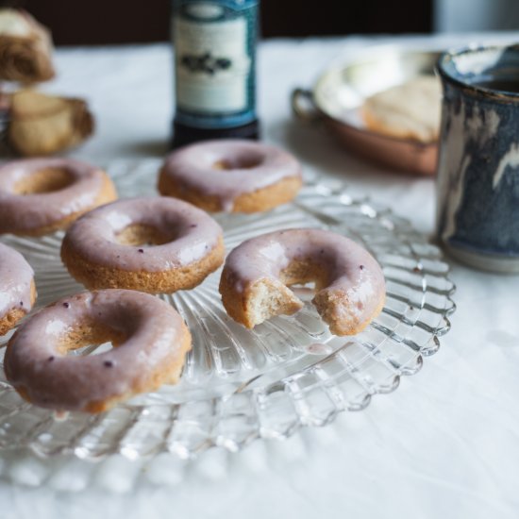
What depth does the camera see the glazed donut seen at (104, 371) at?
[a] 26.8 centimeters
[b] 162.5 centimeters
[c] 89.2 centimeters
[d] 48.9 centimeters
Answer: [d]
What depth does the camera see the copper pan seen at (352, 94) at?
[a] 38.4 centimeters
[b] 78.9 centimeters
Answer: [b]
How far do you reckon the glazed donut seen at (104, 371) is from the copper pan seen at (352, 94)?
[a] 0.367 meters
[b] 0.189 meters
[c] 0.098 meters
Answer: [a]
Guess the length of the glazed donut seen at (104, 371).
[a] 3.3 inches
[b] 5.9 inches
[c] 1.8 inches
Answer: [a]
